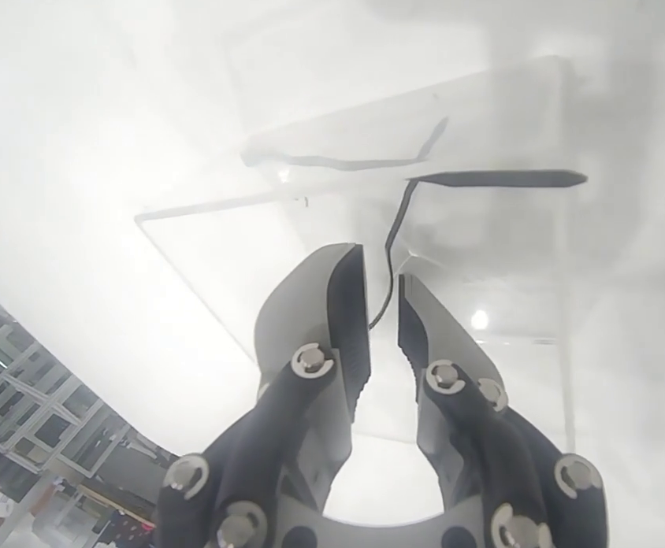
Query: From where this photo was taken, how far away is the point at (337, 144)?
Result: I'd estimate 4 inches.
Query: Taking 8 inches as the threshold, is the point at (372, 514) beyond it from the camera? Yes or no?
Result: yes
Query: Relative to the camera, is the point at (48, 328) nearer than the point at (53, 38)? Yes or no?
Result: no
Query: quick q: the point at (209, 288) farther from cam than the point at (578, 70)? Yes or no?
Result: yes
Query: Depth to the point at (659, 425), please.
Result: It's about 5 inches away.
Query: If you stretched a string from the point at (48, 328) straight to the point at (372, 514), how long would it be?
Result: roughly 15 inches
